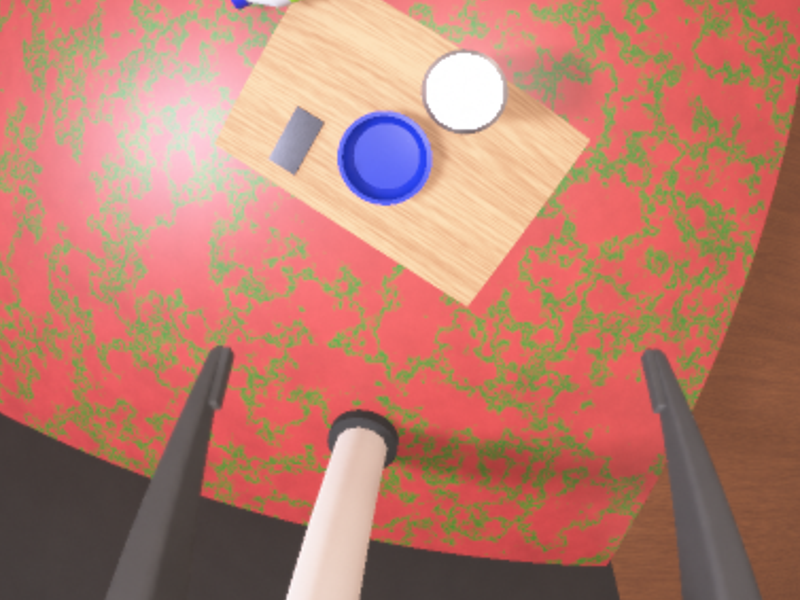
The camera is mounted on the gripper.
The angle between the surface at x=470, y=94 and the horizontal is 0 degrees.
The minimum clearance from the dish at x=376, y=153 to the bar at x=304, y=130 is 2.8 cm.
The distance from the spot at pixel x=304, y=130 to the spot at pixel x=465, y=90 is 20.6 cm.
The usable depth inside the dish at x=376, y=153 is 1.5 cm.
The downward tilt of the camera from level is 66 degrees.
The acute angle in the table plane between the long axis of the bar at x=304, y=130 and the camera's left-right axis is 59 degrees.
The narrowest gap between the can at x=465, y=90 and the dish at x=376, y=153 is 2.2 cm.
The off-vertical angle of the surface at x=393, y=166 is 90 degrees.
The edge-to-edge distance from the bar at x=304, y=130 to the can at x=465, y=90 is 11.2 cm.
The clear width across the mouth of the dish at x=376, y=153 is 8.5 cm.
